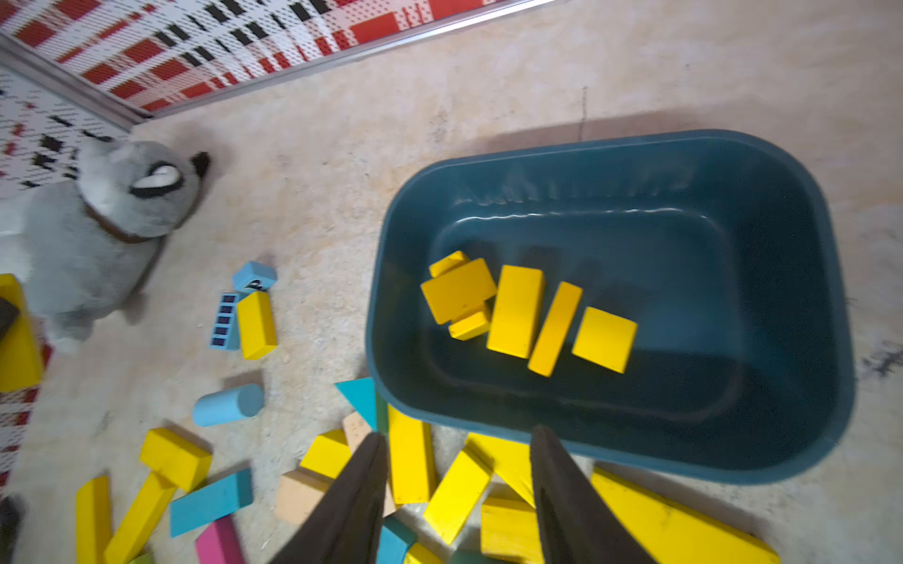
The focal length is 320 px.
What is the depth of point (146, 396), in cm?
38.2
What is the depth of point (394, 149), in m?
0.338
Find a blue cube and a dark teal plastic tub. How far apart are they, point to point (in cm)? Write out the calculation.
Blue cube: at (255, 277), depth: about 32.9 cm
Dark teal plastic tub: at (685, 224), depth: about 22.0 cm
Gap in the image plane: about 36.9 cm
Depth gap = 32.9 - 22.0 = 10.9 cm
Straight-line distance = sqrt(gap in the image plane^2 + depth gap^2) = sqrt(36.9^2 + 10.9^2) = 38.5 cm
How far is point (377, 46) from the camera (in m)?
0.406
